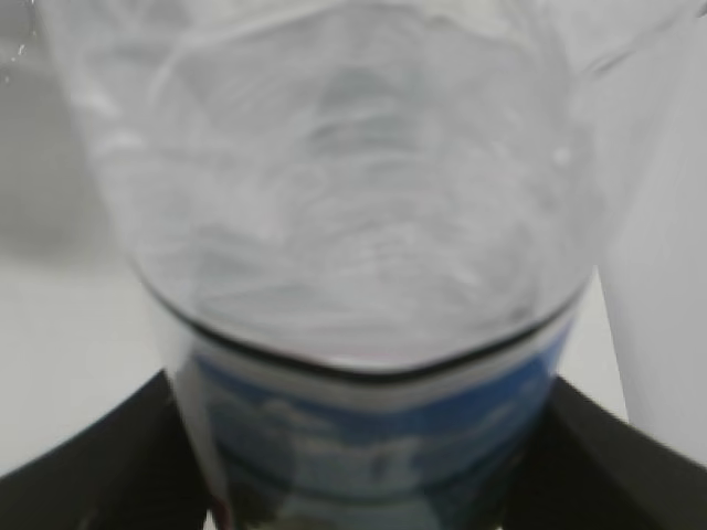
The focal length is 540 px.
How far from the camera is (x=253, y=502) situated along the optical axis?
2.92 inches

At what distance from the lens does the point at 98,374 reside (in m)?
0.186

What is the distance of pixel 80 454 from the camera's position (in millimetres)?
72

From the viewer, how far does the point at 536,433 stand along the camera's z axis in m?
0.081

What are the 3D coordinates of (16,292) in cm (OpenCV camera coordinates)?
(-11.3, 1.6, 18.2)

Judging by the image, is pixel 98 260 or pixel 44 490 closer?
pixel 44 490

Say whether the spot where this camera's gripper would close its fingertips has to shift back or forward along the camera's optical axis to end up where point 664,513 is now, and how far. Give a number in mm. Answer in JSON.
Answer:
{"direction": "back", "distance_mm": 65}

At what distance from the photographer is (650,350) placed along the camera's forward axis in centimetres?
33.2

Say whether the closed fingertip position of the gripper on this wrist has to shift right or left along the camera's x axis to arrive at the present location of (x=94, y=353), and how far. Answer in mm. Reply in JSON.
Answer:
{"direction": "left", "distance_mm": 89}

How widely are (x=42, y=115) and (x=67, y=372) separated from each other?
0.101 meters

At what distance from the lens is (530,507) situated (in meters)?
0.084

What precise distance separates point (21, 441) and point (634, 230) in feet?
1.140

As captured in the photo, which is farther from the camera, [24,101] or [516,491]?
[24,101]

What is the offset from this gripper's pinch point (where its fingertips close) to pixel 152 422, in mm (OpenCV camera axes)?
(-29, 1, -41)

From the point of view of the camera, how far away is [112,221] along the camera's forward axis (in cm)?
21.8

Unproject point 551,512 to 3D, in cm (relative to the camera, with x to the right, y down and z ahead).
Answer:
(2.7, 3.7, 7.5)

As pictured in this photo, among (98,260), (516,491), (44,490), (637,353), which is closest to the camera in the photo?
(44,490)

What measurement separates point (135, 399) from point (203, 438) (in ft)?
0.045

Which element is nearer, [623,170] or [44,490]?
[44,490]

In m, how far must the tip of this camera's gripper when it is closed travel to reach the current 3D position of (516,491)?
0.044

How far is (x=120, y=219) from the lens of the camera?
0.723ft

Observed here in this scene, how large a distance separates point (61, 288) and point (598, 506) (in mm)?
183

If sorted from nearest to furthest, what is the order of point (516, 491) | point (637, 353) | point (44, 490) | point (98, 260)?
point (44, 490) < point (516, 491) < point (98, 260) < point (637, 353)

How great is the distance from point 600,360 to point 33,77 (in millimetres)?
335

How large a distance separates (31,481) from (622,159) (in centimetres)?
35.7

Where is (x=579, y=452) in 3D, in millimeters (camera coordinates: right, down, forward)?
(29, 27, 71)

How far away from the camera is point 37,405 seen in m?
0.173
